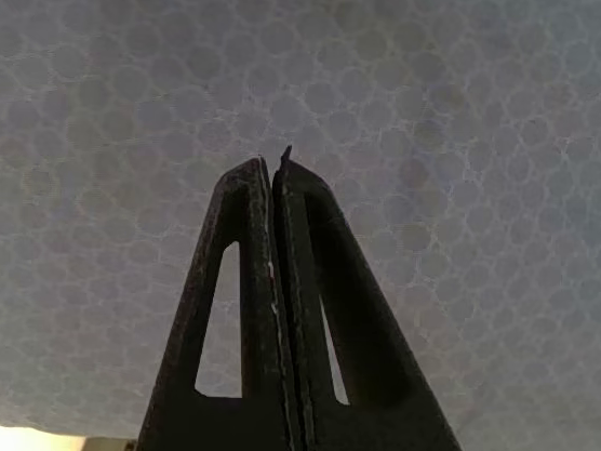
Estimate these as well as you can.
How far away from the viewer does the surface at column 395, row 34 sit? Approx. 129 mm
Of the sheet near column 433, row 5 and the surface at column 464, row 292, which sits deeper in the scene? The surface at column 464, row 292
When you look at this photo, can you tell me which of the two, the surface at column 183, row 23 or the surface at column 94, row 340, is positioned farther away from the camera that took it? The surface at column 94, row 340
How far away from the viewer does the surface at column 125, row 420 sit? Approx. 184 mm
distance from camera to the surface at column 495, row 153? Approx. 143 mm
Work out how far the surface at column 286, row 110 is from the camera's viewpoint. Approx. 131 mm
